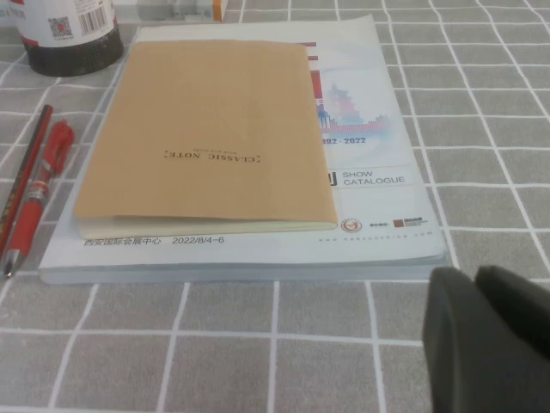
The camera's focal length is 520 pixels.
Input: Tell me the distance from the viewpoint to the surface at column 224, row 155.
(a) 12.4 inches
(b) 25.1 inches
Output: (a)
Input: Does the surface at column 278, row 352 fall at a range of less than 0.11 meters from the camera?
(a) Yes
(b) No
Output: (b)
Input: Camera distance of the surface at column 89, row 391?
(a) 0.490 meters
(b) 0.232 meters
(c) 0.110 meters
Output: (b)
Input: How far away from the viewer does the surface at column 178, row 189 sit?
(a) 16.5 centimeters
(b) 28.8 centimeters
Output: (b)
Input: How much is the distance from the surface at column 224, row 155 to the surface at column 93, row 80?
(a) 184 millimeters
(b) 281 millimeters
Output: (a)
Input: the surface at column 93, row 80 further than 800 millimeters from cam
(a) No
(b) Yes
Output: (a)
